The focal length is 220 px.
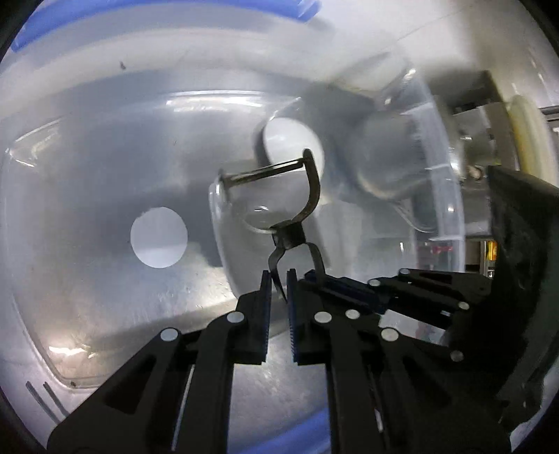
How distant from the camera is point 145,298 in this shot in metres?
0.153

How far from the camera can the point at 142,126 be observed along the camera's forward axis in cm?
15.7

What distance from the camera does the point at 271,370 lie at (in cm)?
20.4

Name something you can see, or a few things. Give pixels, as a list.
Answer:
- clear bin (451, 196)

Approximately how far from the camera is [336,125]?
0.272 m

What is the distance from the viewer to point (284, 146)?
0.725 ft

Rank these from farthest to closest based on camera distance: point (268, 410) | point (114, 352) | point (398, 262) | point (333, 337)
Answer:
point (398, 262), point (268, 410), point (114, 352), point (333, 337)

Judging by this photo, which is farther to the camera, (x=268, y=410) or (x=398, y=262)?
(x=398, y=262)

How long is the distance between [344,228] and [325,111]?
164mm

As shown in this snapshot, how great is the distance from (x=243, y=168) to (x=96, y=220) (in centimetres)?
14.9

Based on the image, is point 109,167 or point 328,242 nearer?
point 109,167

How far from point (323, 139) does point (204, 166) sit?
0.520ft

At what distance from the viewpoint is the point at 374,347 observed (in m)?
0.064

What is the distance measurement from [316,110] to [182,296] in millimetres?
275

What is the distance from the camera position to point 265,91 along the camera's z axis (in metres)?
0.217

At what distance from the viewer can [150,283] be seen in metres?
0.157

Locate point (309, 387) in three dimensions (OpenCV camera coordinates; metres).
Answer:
(0.041, 0.206, 0.226)

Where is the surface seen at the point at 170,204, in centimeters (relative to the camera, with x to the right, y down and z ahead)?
(-9.3, -2.2, 17.1)
